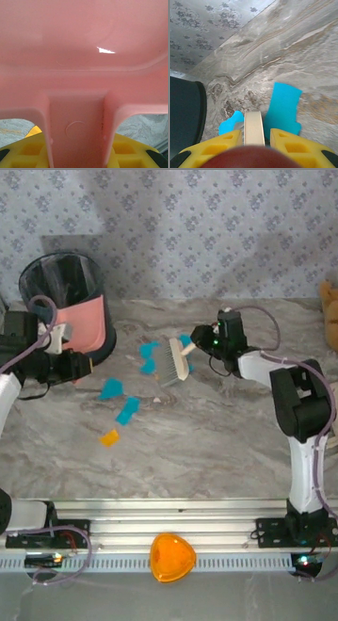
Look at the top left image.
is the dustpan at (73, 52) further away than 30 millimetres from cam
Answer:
yes
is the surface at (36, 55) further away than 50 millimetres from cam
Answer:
yes
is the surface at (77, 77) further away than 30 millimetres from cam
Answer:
yes
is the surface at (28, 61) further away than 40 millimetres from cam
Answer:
yes
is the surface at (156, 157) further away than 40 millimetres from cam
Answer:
yes
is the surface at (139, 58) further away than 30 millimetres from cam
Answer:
yes
